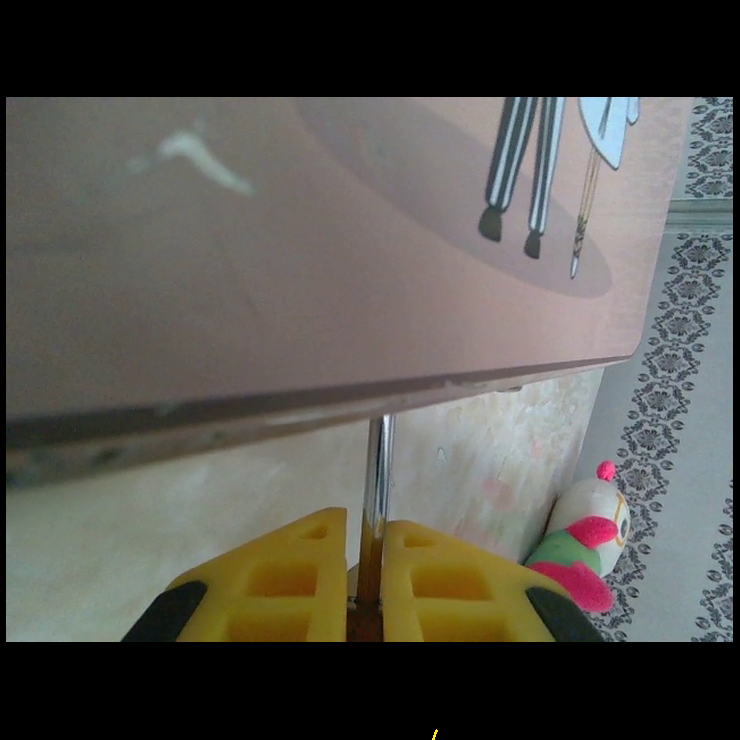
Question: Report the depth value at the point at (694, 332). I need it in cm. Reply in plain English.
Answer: Around 65.3 centimeters.

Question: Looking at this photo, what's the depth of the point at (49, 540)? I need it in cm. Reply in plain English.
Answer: About 10.1 centimeters from the camera.

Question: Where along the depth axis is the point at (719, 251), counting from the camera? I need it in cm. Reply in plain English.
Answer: 66.7 centimeters or so.

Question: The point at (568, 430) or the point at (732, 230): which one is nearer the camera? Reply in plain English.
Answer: The point at (568, 430), it seems.

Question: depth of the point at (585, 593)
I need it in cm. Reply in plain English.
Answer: It's 42.0 centimeters away.

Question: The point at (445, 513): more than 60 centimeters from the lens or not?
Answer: Nope

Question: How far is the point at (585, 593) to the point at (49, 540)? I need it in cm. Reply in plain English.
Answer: Roughly 46.0 centimeters.

